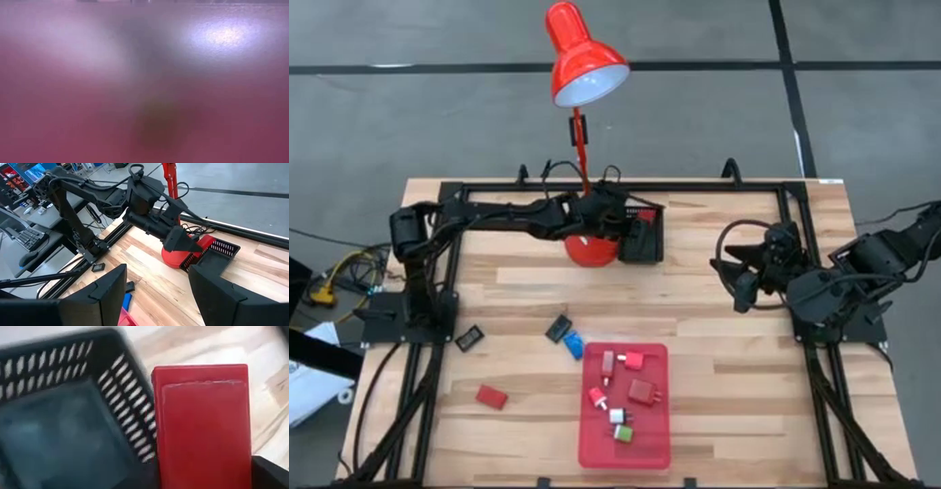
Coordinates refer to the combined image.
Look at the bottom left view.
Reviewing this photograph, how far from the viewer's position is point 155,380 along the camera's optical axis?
0.307 feet

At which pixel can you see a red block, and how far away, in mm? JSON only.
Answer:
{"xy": [201, 450], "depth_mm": 93}

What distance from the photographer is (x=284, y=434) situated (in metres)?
0.34

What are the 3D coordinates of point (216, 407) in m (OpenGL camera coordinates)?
(0.025, 0.000, -0.094)

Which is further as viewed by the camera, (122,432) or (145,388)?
(122,432)

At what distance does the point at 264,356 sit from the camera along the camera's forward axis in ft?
1.25

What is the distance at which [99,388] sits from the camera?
0.23 meters

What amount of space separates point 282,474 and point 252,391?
0.28 meters

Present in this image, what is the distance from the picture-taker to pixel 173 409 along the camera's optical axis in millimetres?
93

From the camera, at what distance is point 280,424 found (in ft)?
1.14

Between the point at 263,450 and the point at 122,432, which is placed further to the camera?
the point at 263,450

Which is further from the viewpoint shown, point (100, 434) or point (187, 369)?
point (100, 434)

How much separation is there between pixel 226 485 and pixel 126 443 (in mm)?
146

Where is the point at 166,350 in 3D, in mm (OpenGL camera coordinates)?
(25, 61, -296)

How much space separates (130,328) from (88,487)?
160 mm

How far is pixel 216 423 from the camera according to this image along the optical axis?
0.09 metres

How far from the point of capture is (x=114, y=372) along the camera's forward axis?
21.9cm

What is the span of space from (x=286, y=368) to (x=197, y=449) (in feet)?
1.23

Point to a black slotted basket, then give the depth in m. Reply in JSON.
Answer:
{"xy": [55, 428], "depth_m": 0.215}
